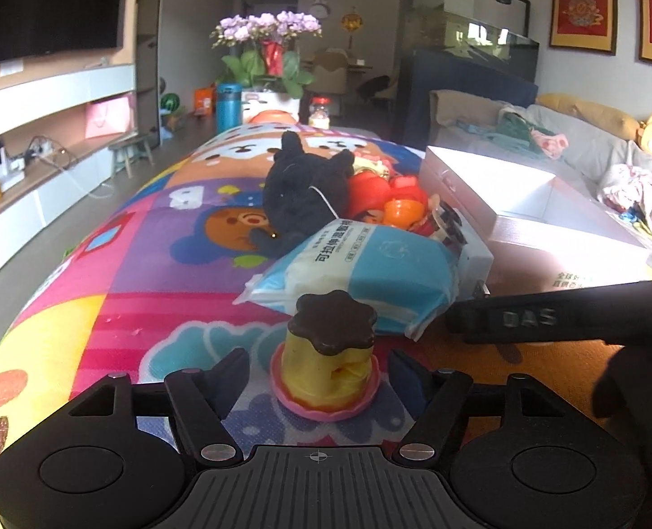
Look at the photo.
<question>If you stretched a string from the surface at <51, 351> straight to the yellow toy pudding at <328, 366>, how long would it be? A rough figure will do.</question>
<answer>17 cm</answer>
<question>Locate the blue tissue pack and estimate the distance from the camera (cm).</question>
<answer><361, 269>, 18 cm</answer>
